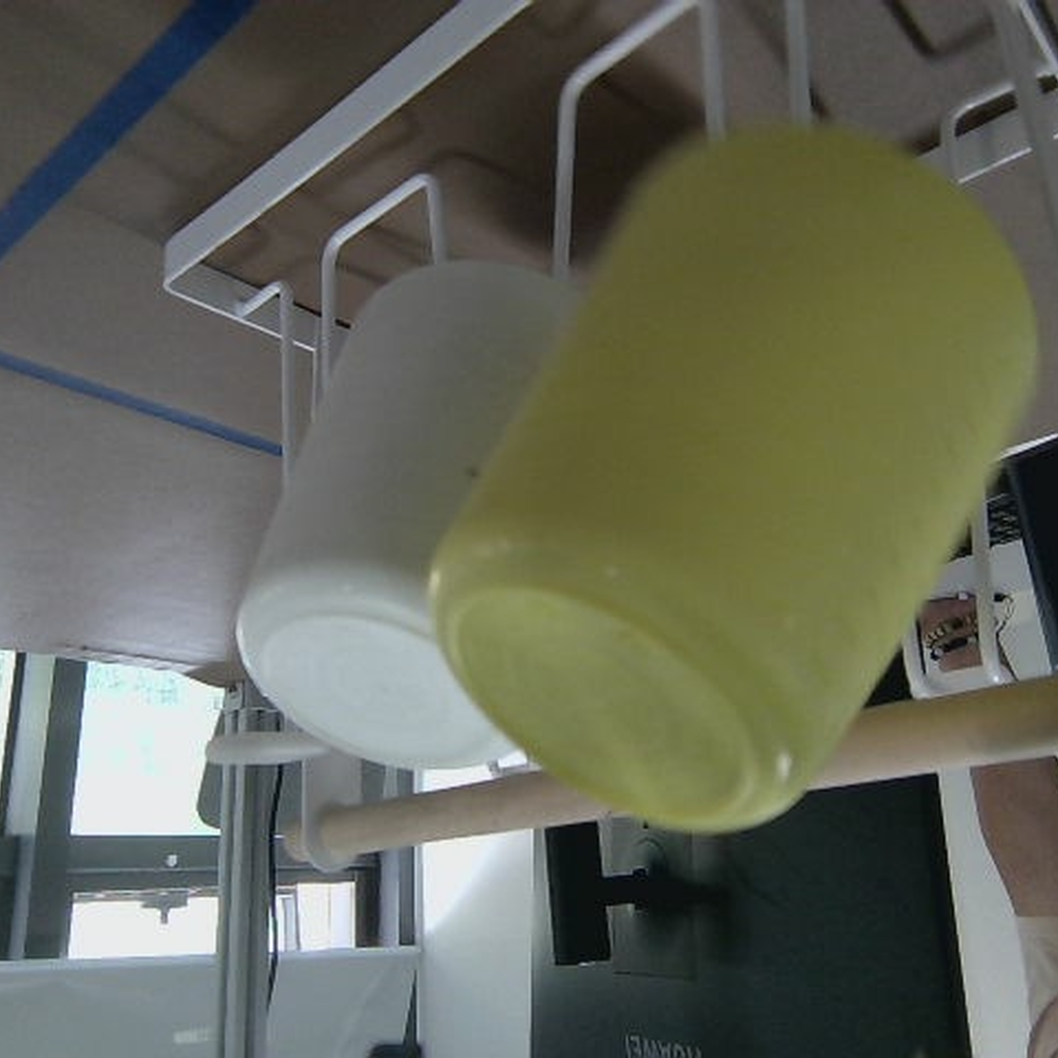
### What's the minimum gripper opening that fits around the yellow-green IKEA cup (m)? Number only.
0.063

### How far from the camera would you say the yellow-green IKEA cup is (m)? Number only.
0.125

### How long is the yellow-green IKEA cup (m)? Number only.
0.106

